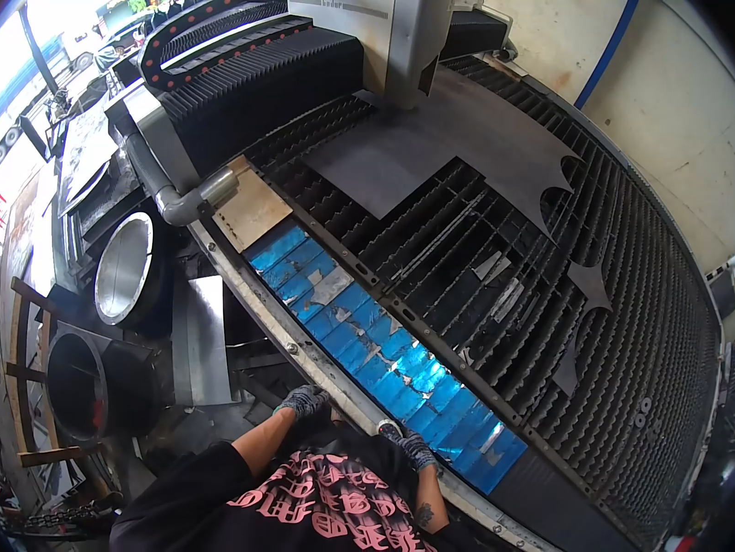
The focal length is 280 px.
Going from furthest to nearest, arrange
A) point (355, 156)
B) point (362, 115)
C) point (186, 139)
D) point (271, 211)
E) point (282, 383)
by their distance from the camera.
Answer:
point (282, 383) → point (362, 115) → point (355, 156) → point (271, 211) → point (186, 139)

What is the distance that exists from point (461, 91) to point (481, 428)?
1.650 meters

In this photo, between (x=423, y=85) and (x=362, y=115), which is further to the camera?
(x=362, y=115)

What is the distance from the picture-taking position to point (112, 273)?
117.2cm

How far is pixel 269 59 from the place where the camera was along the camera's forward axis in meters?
0.747

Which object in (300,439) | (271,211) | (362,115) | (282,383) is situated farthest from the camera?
(282,383)

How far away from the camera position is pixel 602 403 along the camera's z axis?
29.10 inches

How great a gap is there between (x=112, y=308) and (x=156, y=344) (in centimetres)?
41.5

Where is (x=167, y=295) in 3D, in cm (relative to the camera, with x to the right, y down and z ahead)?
(-117.4, 11.3, 136.0)

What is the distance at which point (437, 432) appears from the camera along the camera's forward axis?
0.707 meters

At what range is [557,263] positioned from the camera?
1.152 m

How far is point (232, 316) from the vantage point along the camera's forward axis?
4.411ft

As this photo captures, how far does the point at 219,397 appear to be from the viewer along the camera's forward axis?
1.251 m

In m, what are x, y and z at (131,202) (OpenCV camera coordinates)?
(-1.572, -0.507, 1.345)

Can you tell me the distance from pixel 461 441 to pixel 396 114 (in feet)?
4.299

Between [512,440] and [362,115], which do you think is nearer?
[512,440]

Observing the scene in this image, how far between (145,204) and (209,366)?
110.8 cm

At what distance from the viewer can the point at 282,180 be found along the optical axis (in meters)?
1.005

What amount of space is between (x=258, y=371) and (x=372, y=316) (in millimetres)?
956

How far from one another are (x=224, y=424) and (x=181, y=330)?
0.589 meters

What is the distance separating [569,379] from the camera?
2.538 ft

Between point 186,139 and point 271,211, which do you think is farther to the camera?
point 271,211

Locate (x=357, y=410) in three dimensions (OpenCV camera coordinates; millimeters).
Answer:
(-24, 365, 708)
